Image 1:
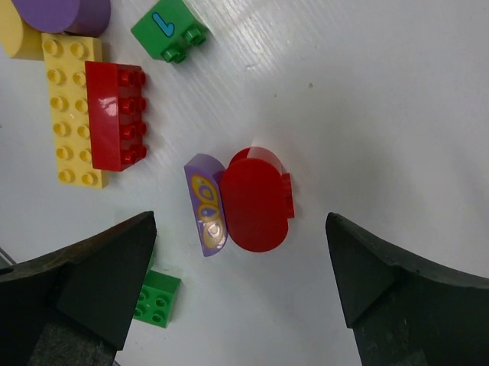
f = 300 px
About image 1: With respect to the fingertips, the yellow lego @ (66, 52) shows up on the left side of the frame.
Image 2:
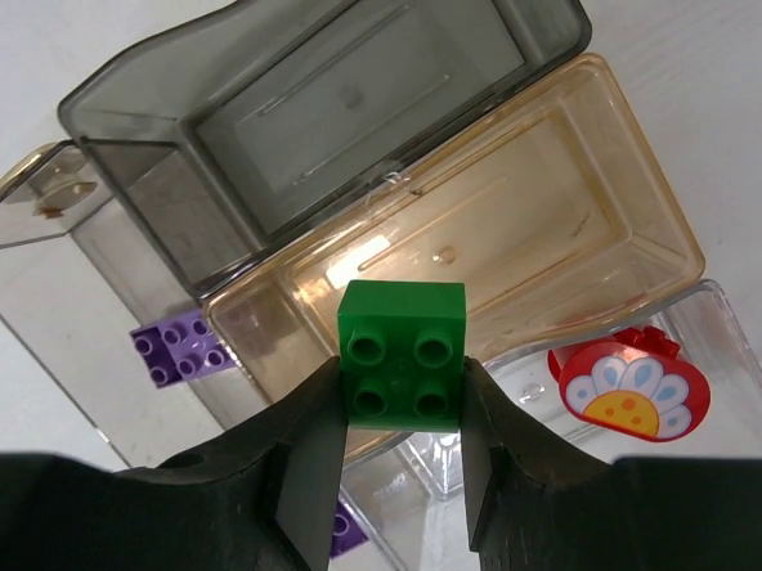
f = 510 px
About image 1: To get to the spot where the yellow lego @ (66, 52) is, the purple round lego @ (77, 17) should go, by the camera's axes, 1.6 centimetres to the left, 1.2 centimetres down and 1.6 centimetres forward.
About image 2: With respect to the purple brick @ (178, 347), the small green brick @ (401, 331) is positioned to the right in the frame.
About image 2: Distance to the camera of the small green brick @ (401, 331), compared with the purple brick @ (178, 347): closer.
